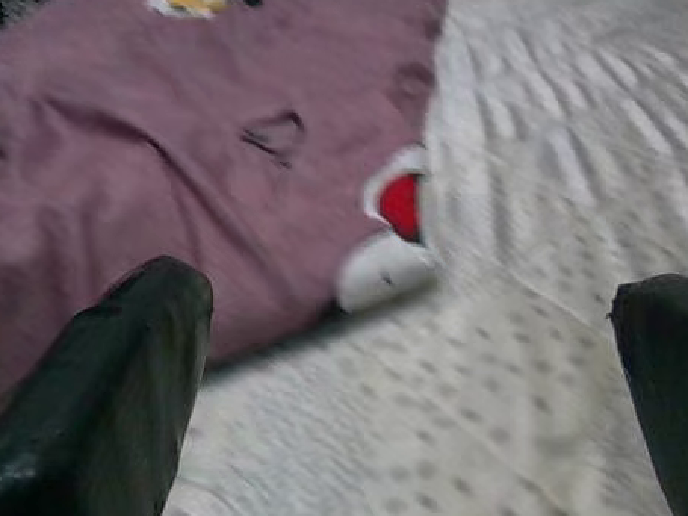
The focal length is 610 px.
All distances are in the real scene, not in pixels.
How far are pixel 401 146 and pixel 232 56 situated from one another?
0.214 m

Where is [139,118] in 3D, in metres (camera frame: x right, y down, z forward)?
(-0.101, -0.069, 0.309)

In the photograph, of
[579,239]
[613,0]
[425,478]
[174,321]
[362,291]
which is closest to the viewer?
[174,321]

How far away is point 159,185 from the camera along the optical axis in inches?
11.24

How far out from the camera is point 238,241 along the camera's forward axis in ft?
0.958

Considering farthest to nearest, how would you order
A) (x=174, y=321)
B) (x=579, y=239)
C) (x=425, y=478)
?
(x=579, y=239) > (x=425, y=478) > (x=174, y=321)

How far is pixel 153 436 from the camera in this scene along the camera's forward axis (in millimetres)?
78

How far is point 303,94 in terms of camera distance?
1.481ft

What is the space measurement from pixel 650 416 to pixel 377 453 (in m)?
0.174

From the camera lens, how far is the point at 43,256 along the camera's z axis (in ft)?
0.799

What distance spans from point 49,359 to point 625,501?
23.7 centimetres

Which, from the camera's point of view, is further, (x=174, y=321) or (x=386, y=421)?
(x=386, y=421)

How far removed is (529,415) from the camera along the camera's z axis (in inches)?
10.56

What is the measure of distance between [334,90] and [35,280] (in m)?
0.277

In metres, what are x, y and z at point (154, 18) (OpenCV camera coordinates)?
(-0.187, -0.237, 0.619)

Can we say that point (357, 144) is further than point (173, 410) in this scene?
Yes

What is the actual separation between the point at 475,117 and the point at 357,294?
26.5 centimetres

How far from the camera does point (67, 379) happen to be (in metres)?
0.064

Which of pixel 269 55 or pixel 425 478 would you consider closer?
pixel 425 478

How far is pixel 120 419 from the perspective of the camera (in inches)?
2.62

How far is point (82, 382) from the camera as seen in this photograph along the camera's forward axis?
0.064 metres

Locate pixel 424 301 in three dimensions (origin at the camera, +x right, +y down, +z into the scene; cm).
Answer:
(4.3, 2.3, 32.7)

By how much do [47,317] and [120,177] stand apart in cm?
7.3
